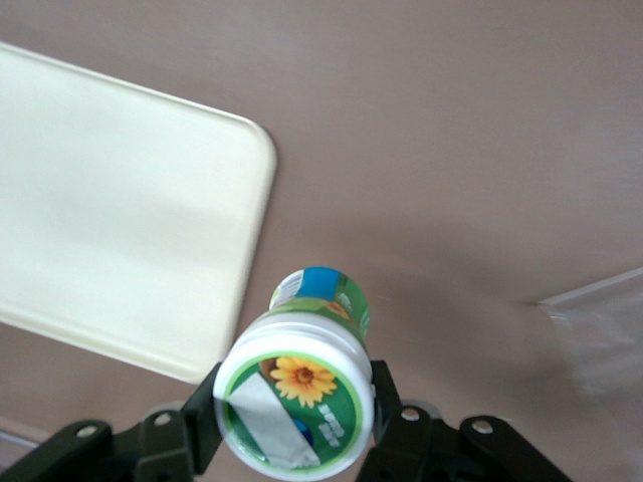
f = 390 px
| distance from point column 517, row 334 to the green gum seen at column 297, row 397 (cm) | 30.7 |
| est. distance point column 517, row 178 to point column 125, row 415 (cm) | 46.8 |
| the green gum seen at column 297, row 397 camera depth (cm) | 12.1 |
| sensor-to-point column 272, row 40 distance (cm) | 31.7 |
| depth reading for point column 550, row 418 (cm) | 37.9 |
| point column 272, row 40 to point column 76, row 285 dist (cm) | 30.4 |
